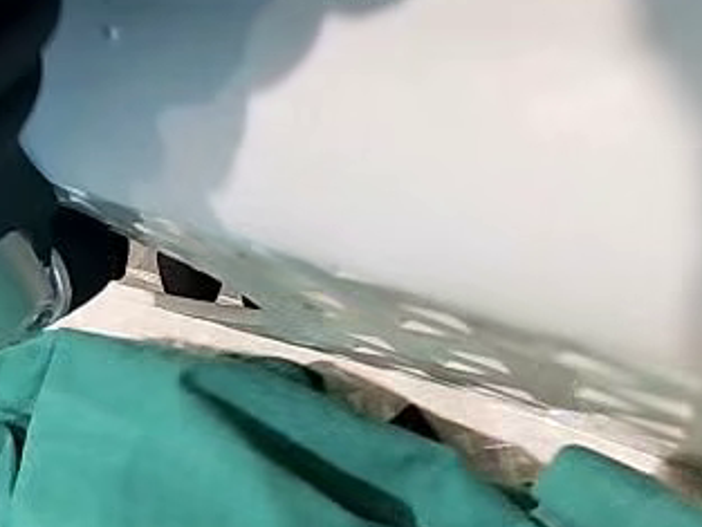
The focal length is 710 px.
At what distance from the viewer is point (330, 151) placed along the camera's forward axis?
0.06m

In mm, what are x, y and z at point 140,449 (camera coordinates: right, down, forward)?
(-45, 40, 146)

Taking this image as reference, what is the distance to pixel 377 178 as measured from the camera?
0.204 feet

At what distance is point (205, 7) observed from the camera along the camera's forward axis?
63mm

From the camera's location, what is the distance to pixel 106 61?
0.224 feet

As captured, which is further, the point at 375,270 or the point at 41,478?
the point at 41,478

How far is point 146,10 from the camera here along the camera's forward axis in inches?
2.57

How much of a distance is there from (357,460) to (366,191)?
88mm

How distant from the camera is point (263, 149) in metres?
0.07

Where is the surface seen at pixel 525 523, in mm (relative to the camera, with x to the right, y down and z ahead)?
(28, 43, 123)

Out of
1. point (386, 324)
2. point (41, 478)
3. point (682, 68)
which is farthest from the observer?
point (41, 478)

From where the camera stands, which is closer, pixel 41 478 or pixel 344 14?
pixel 344 14

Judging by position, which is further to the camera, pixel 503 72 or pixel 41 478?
pixel 41 478

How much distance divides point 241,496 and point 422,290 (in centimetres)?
8.3

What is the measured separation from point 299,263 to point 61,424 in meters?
0.11

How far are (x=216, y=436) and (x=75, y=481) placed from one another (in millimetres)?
36

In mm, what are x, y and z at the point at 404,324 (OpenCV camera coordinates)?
(6, 7, 89)

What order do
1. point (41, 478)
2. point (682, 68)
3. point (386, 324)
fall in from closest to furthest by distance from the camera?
point (682, 68) < point (386, 324) < point (41, 478)

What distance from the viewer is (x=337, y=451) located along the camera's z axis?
0.461 feet

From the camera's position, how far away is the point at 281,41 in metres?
0.06

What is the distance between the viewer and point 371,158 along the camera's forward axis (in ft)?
0.20
